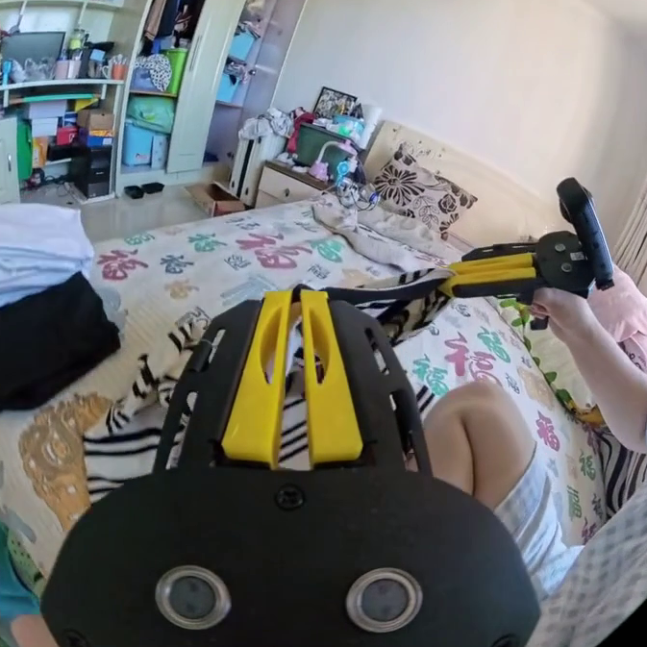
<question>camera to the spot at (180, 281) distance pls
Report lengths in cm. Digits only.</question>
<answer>50.2</answer>
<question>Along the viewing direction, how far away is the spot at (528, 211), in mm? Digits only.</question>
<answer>1440</answer>
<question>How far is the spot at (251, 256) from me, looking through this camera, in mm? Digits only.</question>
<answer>673</answer>
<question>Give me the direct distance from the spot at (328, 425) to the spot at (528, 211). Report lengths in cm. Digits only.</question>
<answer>210.1</answer>
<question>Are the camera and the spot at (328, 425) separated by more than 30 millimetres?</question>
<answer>Yep</answer>
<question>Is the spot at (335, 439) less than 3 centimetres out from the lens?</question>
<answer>Nope</answer>
